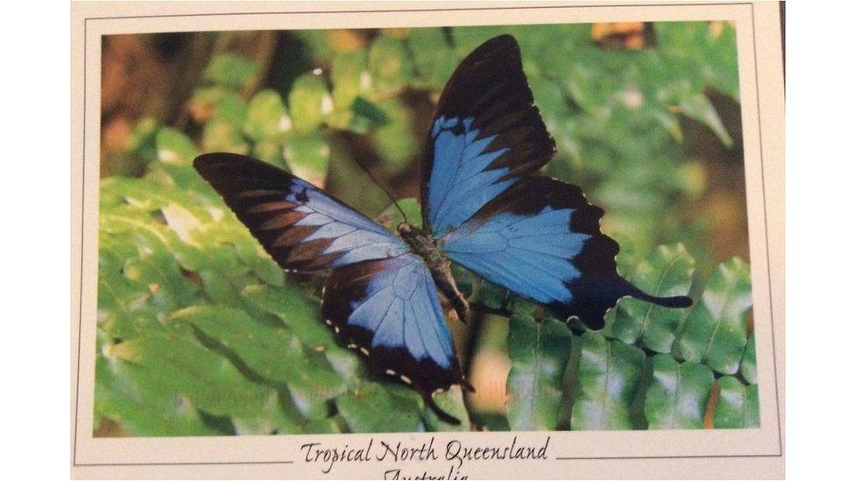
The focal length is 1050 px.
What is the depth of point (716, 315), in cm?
21.4
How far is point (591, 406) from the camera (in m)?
0.21
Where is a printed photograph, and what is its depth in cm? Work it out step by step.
Pixel: (425, 231)
Opposite edges: (99, 236), (745, 226)
Apparent size = √((745 − 99)² + (236 − 226)²) = 646 px
Actual size ≈ 13.1 cm
Depth = focal length × actual size / apparent size = 1050 × 13.1 / 646 = 21.3 cm
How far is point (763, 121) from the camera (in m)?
0.22
